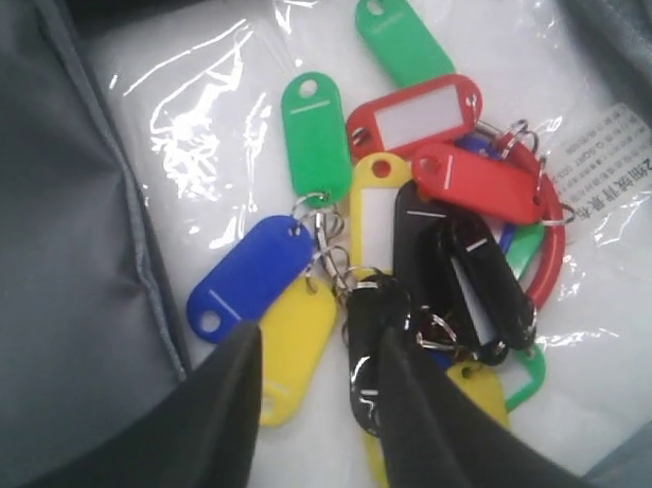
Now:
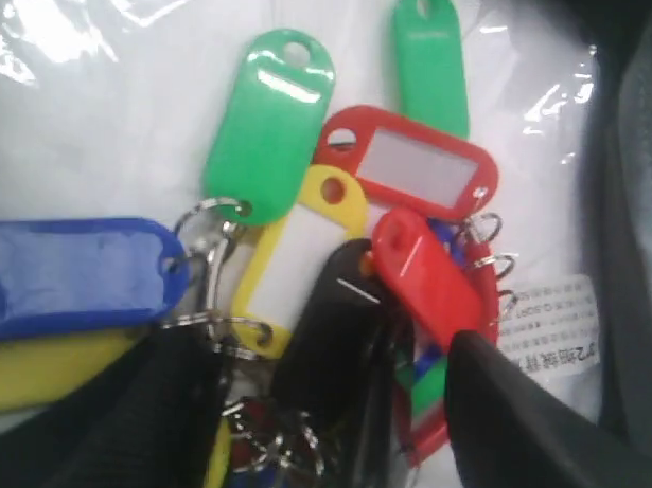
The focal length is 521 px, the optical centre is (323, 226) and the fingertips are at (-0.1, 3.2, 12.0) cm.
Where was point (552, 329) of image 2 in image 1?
[614, 159]
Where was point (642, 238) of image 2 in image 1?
[628, 51]
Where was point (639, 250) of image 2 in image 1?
[630, 62]
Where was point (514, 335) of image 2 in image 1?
[582, 180]
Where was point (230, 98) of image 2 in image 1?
[286, 139]
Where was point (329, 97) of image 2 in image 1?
[340, 102]
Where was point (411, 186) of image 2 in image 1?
[426, 129]
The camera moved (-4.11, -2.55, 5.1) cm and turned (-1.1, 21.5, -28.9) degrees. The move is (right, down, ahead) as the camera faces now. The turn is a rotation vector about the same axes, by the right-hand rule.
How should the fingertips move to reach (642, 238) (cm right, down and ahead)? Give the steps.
Same point in image 1: (628, 51)
Lens distortion: small
Corrected for the turn = (628, 51) rotated by (1.1, -21.5, 28.9) degrees = (451, 168)
Disparity in x = 451 - 642 = -191 px
Pixels from centre = 451 - 323 = 128 px
Depth = (focal length * move right - pixels from centre * move ahead) / disparity = (521 * (-4.11) - 128 * 5.1) / (-191) = (-2141.31 - 652.8) / (-191) = -2794.11 / (-191) = 14.6 cm
Right of the camera ≈ 8.8 cm
Down from the camera ≈ 0.4 cm
Offset = (right, down, depth) - fingertips = (8.8, 0.4, 14.6) - (-0.1, 3.2, 12.0) = (8.9, -2.8, 2.6) cm
Would closing now pinch that exact spot? no
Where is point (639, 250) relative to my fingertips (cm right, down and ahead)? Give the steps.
Same point in image 1: (630, 62)
Lens distortion: small
Corrected for the turn = (630, 62) rotated by (1.1, -21.5, 28.9) degrees = (448, 177)
Disparity in x = 448 - 639 = -191 px
Pixels from centre = 448 - 323 = 125 px
Depth = (focal length * move right - pixels from centre * move ahead) / disparity = (521 * (-4.11) - 125 * 5.1) / (-191) = (-2141.31 - 637.5) / (-191) = -2778.81 / (-191) = 14.5 cm
Right of the camera = (x - centre x) * depth / focal length = (639 - 323) * 14.5 / 521 = 8.8 cm
Down from the camera = (y - centre y) * depth / focal length = (250 - 226) * 14.5 / 521 = 0.7 cm
Offset = (right, down, depth) - fingertips = (8.8, 0.7, 14.5) - (-0.1, 3.2, 12.0) = (8.9, -2.5, 2.5) cm
Would closing now pinch that exact spot? no
